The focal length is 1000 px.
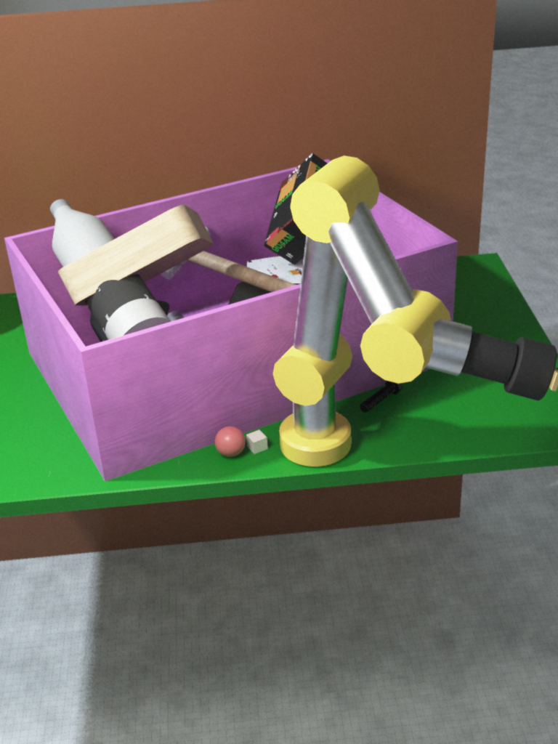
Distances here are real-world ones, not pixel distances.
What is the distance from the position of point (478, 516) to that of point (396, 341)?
60.06 inches

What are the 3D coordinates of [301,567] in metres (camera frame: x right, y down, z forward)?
(0.054, 0.478, 2.440)

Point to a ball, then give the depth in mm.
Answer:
[229, 441], 1433 mm

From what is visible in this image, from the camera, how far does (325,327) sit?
131.8 cm

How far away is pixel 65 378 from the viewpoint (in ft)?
4.827

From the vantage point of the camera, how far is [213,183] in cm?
200.3

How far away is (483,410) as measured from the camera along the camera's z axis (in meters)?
1.528

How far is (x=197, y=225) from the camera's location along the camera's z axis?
4.738 feet

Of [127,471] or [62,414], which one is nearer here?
[127,471]

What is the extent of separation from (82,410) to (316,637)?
1.058 m

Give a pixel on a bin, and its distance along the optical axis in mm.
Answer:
(139, 253), 1408 mm

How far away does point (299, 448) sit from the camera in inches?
55.84

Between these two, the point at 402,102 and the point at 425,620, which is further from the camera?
the point at 425,620

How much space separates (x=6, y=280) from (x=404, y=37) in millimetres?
939

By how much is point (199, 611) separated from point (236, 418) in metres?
0.988

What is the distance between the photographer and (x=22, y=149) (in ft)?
6.333

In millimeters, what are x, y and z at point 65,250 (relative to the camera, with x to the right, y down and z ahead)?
(-316, -180, 1471)

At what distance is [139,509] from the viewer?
245.4cm

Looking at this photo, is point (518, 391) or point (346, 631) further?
point (346, 631)
